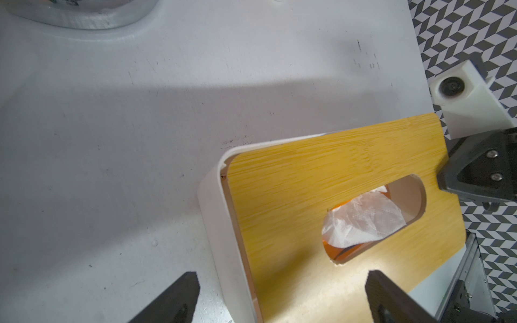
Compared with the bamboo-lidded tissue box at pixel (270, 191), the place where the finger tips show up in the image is lower.
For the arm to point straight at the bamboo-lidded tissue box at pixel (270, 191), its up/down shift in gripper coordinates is 4 cm up.
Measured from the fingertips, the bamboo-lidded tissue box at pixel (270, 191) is 4 cm away.
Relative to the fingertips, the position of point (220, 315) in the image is lower.
